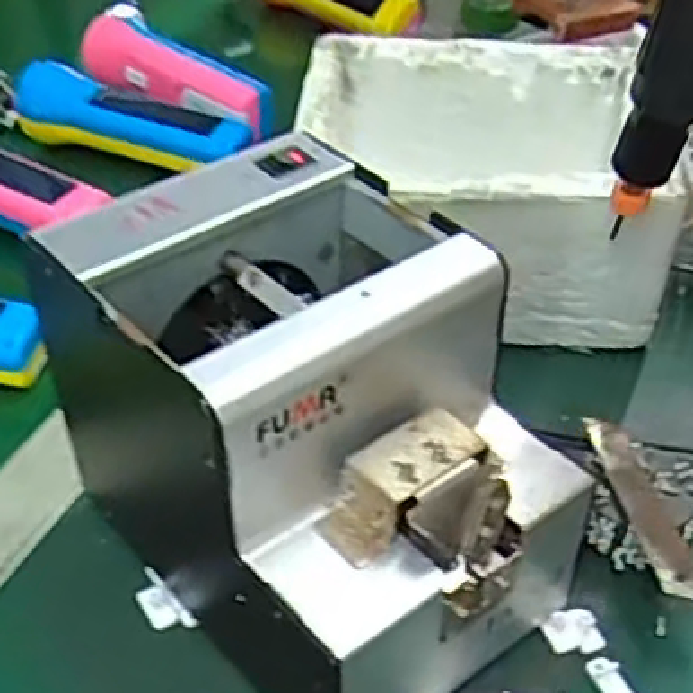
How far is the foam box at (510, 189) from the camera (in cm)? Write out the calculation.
Endpoints: (295, 113), (627, 113)
Physical span ≈ 18.8 cm
Span in pixels = 627 - 295 = 332 px
Focal length ≈ 1010 px
Distance from the camera = focal length * physical span / span in pixels = 1010 * 18.8 / 332 = 57.2 cm
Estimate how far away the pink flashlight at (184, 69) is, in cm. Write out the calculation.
Endpoints: (88, 23), (268, 135)
Physical span ≈ 15.3 cm
Span in pixels = sqrt((268 - 88)^2 + (135 - 23)^2) = 212 px
Distance from the camera = focal length * physical span / span in pixels = 1010 * 15.3 / 212 = 72.9 cm
